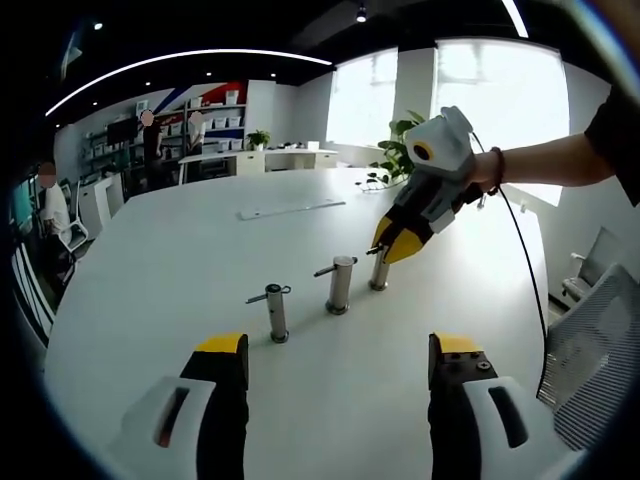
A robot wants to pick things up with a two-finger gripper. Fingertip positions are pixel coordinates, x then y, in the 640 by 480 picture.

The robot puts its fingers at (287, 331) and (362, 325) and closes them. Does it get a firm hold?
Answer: No

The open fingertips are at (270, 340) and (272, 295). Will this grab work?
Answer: Yes

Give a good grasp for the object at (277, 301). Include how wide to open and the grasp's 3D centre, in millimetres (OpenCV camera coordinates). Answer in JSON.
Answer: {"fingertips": [[242, 342], [291, 295]], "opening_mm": 69, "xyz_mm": [-56, 64, 171]}

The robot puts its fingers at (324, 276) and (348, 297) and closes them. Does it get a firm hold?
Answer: Yes

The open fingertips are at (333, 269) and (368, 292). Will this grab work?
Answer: Yes

